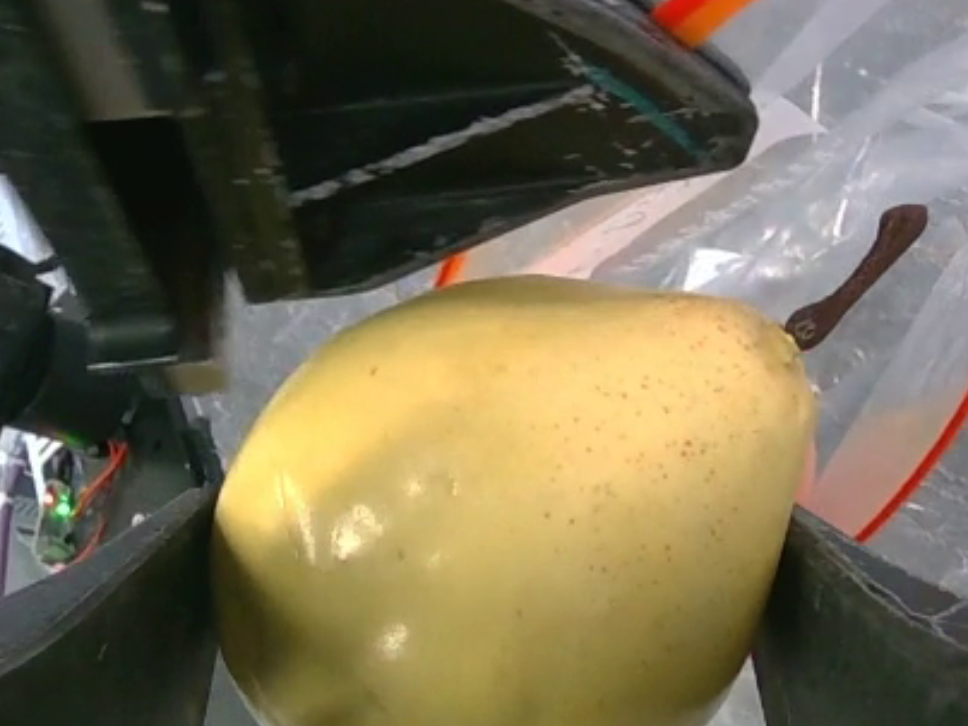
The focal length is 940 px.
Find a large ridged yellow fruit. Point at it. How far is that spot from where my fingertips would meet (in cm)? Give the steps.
Where the fingertips would meet: pixel (485, 501), depth ~ 14.9 cm
Large ridged yellow fruit: pixel (505, 513), depth ~ 10.3 cm
Ahead = object depth - fingertip depth = 10.3 - 14.9 = -4.6 cm
Right of the fingertips ~ 0.3 cm
Down from the fingertips ~ -0.4 cm
Straight-line distance = sqrt(ahead**2 + right**2 + down**2) = sqrt((-4.6)**2 + 0.3**2 + (-0.4)**2) = 4.6 cm
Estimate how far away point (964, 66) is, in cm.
33.2
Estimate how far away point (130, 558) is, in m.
0.11
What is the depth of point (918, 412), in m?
0.31
